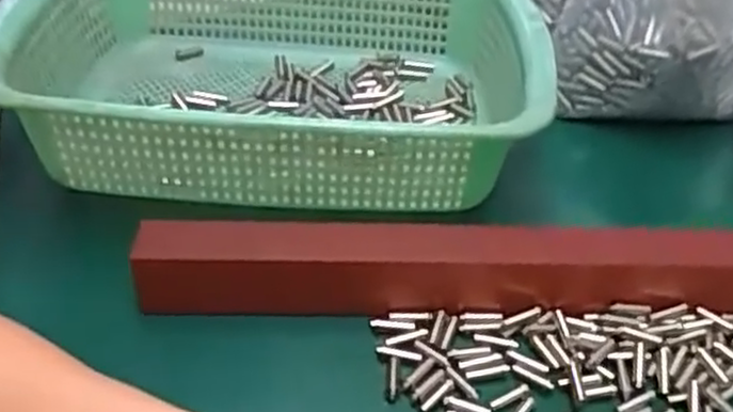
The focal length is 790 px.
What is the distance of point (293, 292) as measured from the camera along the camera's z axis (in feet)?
1.252

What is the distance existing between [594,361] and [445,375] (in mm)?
71

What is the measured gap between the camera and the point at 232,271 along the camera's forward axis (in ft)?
1.212

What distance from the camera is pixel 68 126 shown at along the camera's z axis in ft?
1.267

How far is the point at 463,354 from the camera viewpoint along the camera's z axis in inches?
14.52

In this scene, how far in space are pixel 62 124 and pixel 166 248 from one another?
0.082 m

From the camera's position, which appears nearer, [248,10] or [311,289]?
[311,289]

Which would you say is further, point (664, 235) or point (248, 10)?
point (248, 10)

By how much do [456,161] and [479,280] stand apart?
0.207 feet

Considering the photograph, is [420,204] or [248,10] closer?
[420,204]

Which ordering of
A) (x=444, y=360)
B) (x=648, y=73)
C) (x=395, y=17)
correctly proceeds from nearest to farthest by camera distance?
(x=444, y=360), (x=648, y=73), (x=395, y=17)

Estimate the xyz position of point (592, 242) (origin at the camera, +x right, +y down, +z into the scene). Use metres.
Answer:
(0.111, 0.018, 0.376)

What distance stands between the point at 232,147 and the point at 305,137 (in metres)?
0.038

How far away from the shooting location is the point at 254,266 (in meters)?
0.368

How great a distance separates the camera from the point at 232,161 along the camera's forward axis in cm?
40.0

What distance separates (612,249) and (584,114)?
16.9 centimetres

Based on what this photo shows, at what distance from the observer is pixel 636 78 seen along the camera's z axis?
484 mm

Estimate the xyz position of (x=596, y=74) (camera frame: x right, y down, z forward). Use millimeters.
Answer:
(150, -85, 497)

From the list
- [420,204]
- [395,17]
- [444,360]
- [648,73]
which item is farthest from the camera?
[395,17]

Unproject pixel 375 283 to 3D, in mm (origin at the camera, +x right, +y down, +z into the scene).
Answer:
(5, 37, 377)

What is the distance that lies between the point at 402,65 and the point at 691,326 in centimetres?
27.6

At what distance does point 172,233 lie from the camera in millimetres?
374

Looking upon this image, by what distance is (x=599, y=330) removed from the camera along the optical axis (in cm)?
37.6
